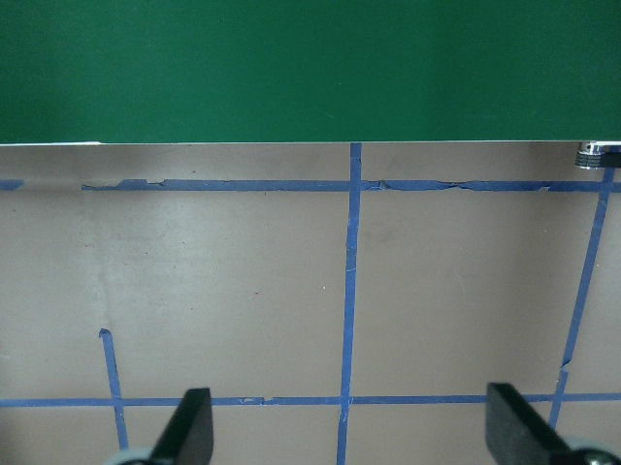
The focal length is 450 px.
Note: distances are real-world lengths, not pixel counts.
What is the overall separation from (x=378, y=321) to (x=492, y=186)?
172 mm

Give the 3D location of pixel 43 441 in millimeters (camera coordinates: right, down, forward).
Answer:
(-301, 234, 501)

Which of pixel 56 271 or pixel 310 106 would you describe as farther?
pixel 56 271

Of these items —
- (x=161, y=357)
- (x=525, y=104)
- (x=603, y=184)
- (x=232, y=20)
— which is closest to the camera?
(x=232, y=20)

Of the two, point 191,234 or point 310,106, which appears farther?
point 191,234

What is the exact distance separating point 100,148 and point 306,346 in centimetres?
27.4

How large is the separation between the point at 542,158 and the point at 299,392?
13.35 inches

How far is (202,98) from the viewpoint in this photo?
0.322 m

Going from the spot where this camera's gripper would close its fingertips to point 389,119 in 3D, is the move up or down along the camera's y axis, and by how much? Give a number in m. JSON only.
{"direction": "up", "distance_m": 0.140}

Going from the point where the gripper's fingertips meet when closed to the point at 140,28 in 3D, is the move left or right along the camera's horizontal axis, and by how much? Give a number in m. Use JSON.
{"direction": "left", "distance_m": 0.130}

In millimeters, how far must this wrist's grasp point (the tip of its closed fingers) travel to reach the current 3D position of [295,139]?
213

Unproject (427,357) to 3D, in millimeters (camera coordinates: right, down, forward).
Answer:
(122, 133, 479)

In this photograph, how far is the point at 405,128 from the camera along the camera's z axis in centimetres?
33.0

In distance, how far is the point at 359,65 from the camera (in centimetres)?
31.8

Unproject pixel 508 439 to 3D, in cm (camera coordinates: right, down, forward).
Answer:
(5.6, 5.9, 12.8)

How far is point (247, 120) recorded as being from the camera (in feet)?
1.070

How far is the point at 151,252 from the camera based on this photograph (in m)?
0.433

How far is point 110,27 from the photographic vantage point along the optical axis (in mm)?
307

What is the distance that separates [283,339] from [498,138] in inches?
11.02

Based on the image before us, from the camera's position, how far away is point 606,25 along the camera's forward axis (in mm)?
314

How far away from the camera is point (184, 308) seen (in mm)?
453

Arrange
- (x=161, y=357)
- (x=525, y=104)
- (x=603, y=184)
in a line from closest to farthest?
(x=525, y=104) → (x=603, y=184) → (x=161, y=357)

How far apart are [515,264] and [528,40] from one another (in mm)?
219

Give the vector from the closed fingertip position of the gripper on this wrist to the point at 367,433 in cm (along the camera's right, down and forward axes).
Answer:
(5.0, 16.9, 34.8)

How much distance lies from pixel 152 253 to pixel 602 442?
1.796 feet

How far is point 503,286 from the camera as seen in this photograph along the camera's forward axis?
45.4 centimetres
